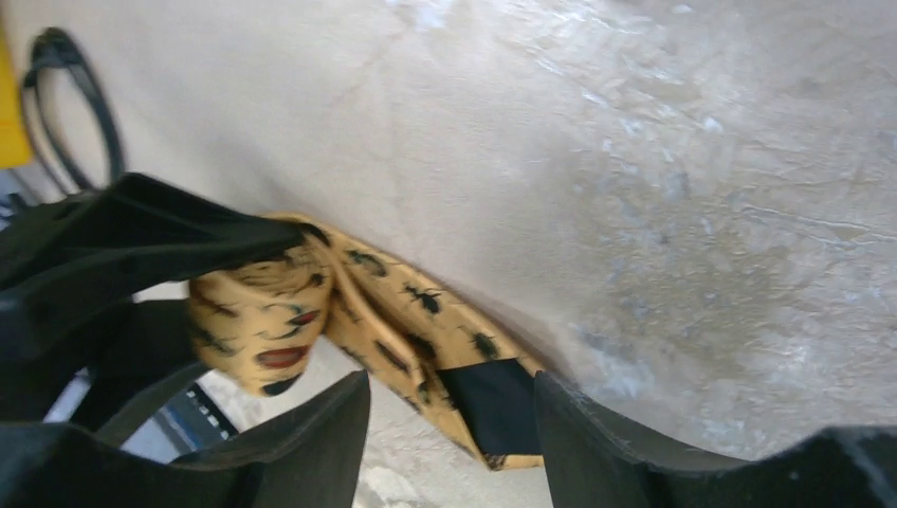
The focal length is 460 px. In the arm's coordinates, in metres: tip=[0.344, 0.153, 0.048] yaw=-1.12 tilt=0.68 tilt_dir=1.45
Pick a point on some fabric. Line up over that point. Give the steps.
Fabric: pixel (334, 288)
Where the gripper would land: (511, 317)
Offset right in the picture ~ -0.089 m
Offset up in the picture ~ -0.007 m (as if seen from straight overhead; perspective puts the point's pixel above the landing spot)
Picture right, in the arm's axes = (cos(yaw), sin(yaw)) = (cos(-1.12), sin(-1.12)) = (0.436, -0.900)
Picture up, in the arm's axes = (-sin(yaw), cos(yaw)) = (0.900, 0.436)
Move = offset right * picture right + offset up * picture up = -0.089 * (0.436, -0.900) + (-0.007) * (0.900, 0.436) = (-0.045, 0.077) m
New position = tip + move = (0.344, 0.153) + (-0.045, 0.077) = (0.299, 0.230) m
Distance to move = sqrt((-0.045)**2 + 0.077**2) = 0.089 m
Lined up before moving (within 0.02 m)? 0.089 >= 0.02, so no
